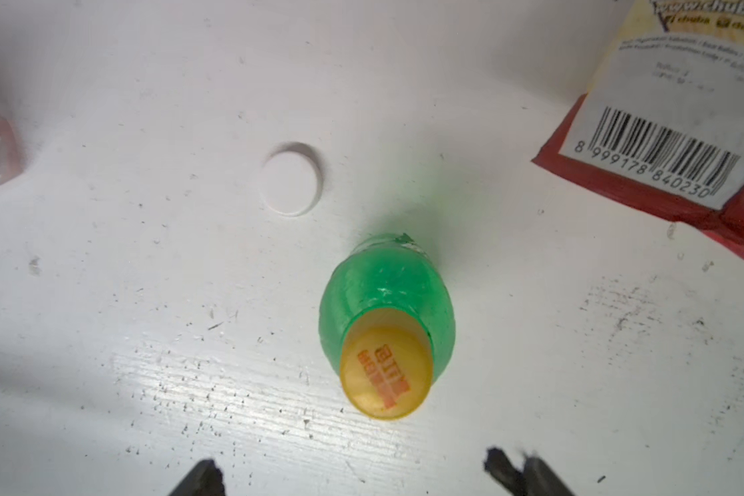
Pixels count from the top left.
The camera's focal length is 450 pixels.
In top-left-origin pixel coordinates, would checking whether the y of the wide white plastic screw cap near (291, 175) is below the y of the orange-yellow cap near (384, 361) numerically return true?
yes
In a camera frame with z pointing forward, is the z-offset from the orange-yellow cap near (384, 361) to the wide white plastic screw cap near (291, 175) negative or positive?
positive
Which of the wide white plastic screw cap near (291, 175) or the orange-yellow cap near (384, 361) has the larger y coordinate if y increases upward in the image?
the wide white plastic screw cap
